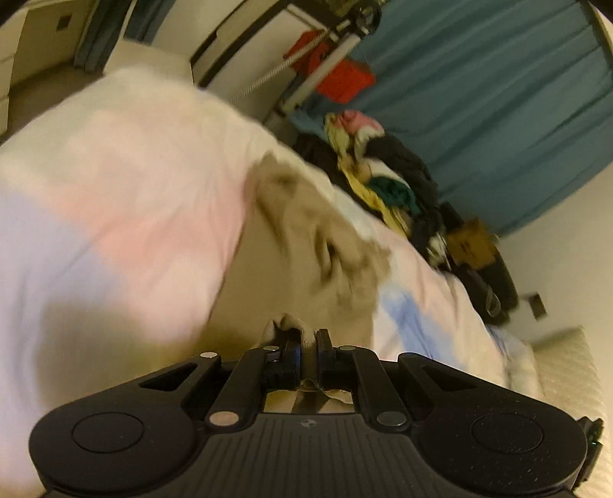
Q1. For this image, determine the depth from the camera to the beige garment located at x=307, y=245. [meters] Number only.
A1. 0.352

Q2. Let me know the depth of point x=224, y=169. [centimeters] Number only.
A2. 37.6

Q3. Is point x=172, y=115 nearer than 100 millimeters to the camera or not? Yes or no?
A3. no

